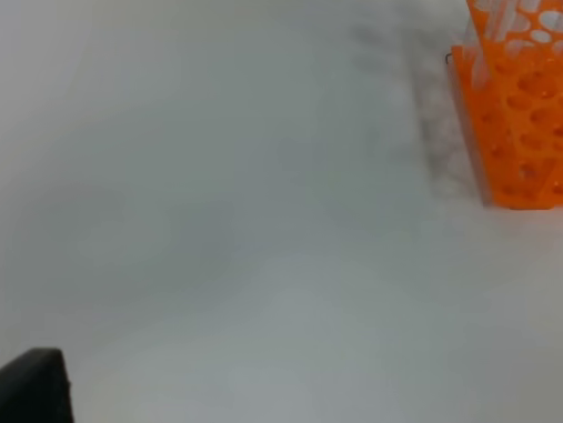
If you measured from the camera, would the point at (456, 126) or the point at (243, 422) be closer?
The point at (243, 422).
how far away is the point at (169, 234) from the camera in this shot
16.2 inches.
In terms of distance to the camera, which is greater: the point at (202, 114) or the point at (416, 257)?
The point at (202, 114).
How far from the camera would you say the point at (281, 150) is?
18.1 inches.
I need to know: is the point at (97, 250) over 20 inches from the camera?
No.
